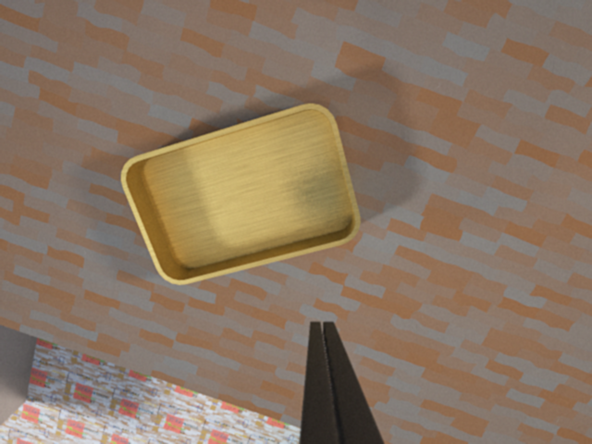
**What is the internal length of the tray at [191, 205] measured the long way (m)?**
Approximately 0.131 m

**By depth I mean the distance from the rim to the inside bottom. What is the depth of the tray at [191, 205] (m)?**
Approximately 0.020 m

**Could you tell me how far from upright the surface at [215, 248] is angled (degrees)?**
Approximately 90°

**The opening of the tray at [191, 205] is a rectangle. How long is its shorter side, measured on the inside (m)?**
Approximately 0.081 m

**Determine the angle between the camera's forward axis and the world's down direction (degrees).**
Approximately 16°

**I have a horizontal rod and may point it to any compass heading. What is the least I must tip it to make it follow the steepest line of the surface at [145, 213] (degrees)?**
Approximately 90°

